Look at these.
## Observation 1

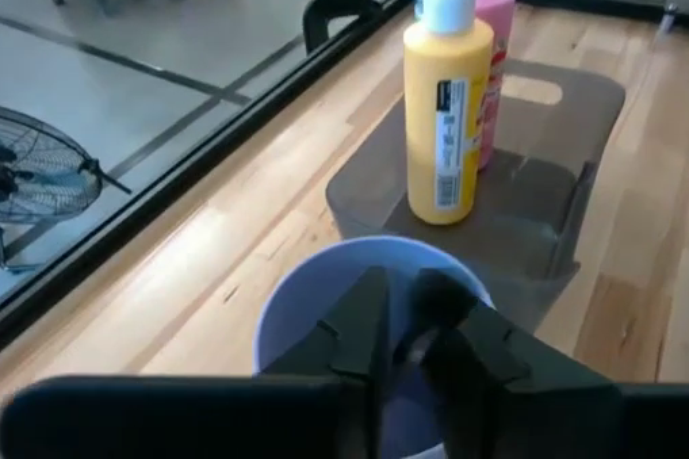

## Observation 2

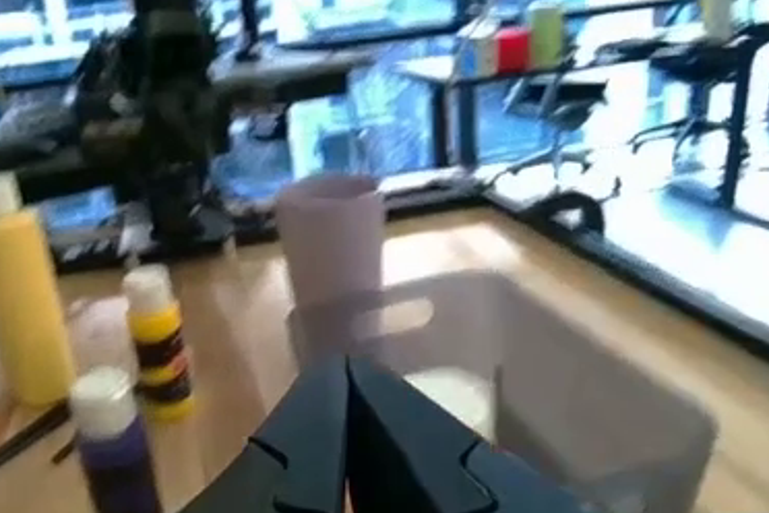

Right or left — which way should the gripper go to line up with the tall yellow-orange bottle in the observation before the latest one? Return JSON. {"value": "right"}
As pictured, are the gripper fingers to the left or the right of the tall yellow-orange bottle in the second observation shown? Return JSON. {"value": "right"}
